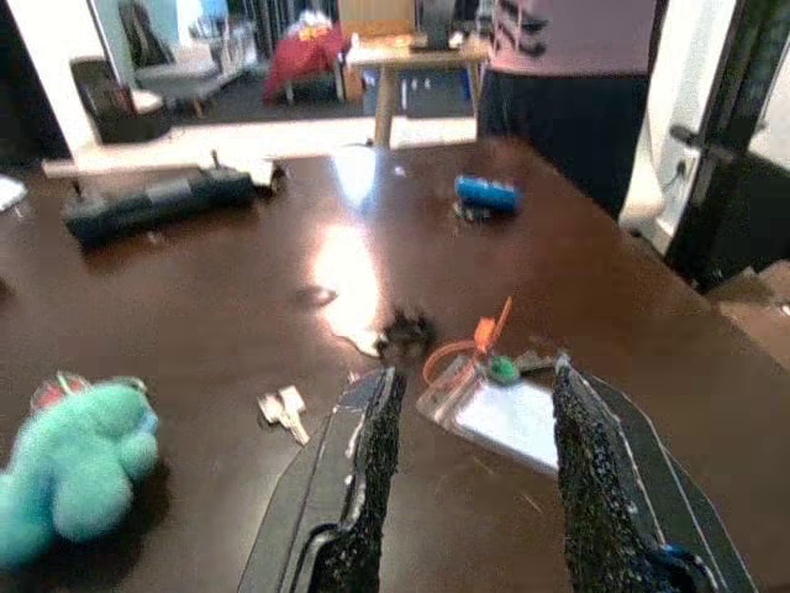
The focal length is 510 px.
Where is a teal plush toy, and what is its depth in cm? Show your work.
Position in the image: (75, 463)
Endpoints: (47, 405), (95, 537)
Span in the image = √((95 - 47)² + (537 - 405)²) = 140 px
Physical span ≈ 7.1 cm
Distance from the camera = focal length · physical span / span in the image = 510 · 7.1 / 140 = 25.9 cm
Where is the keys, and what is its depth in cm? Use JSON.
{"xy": [283, 409], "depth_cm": 31.8}
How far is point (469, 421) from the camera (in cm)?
30.5
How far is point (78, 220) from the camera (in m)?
0.54
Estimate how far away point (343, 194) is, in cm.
64.1
